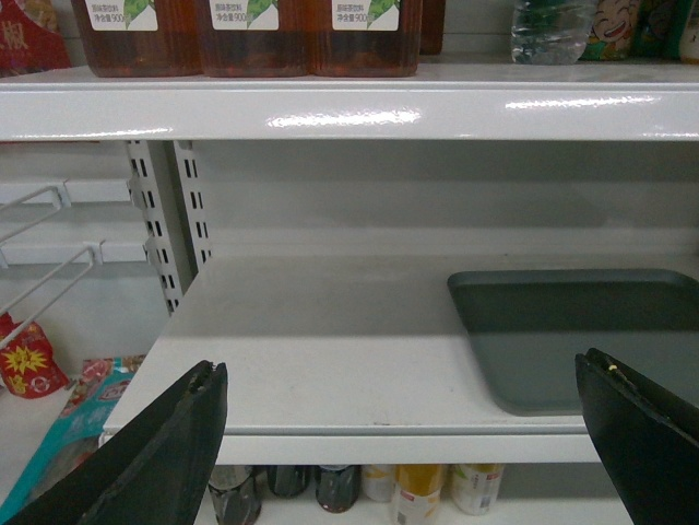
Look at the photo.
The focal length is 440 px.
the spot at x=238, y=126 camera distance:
26.1 centimeters
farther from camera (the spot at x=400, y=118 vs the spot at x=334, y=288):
The spot at x=334, y=288
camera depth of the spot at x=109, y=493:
6.3 centimeters
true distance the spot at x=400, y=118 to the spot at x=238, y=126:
9.6 centimeters
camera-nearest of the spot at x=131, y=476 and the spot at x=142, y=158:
The spot at x=131, y=476
